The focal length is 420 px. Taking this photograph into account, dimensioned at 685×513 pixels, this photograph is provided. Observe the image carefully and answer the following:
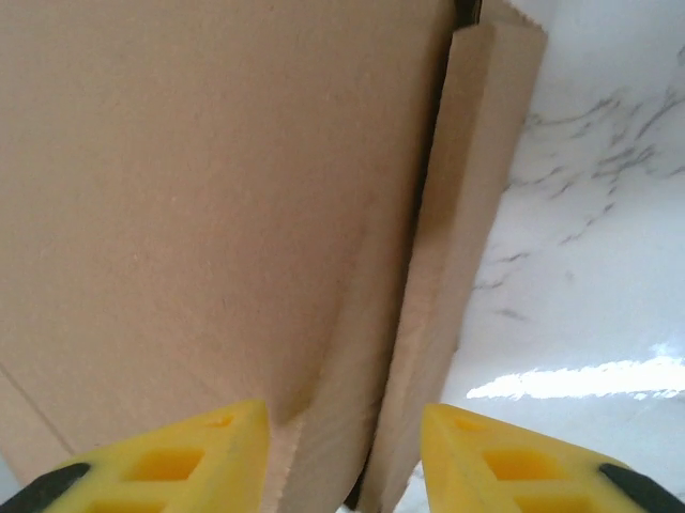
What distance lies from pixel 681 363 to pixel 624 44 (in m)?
0.088

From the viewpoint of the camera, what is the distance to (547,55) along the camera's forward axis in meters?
0.112

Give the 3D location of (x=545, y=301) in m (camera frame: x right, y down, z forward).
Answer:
(0.066, 0.014, 0.136)

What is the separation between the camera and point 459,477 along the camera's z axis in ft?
0.212

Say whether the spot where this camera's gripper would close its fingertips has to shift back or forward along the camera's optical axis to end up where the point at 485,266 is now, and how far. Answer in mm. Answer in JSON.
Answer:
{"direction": "forward", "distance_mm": 51}

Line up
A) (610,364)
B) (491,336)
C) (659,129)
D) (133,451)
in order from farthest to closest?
1. (491,336)
2. (610,364)
3. (659,129)
4. (133,451)

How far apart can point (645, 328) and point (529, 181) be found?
54 millimetres

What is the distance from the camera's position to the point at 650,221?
4.37 inches

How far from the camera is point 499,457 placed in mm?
70

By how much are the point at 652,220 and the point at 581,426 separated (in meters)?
0.075

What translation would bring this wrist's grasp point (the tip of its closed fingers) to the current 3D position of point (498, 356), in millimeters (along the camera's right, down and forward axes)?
(56, -1, 61)

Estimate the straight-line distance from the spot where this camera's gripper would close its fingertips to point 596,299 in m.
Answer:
0.086

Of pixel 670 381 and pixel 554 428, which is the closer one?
pixel 670 381

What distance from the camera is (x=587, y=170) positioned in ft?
0.380

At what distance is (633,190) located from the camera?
11.1cm

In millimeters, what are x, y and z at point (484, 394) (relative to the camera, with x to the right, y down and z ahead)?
(55, 53, 163)

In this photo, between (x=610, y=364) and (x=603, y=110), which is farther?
(x=610, y=364)

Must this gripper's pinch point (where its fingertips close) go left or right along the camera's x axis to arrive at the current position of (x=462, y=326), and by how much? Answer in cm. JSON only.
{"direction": "right", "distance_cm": 4.5}

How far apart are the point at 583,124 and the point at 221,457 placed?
4.63 inches

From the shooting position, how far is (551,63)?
0.367 feet

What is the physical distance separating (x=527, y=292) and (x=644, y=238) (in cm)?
3.7

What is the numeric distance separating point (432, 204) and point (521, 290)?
0.218 feet

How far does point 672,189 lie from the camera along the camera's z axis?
10.6 cm

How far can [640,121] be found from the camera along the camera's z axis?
0.105 m

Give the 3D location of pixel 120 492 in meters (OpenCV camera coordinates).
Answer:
(-0.031, 0.032, 0.058)

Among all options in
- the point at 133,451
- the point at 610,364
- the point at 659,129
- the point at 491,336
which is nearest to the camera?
the point at 133,451
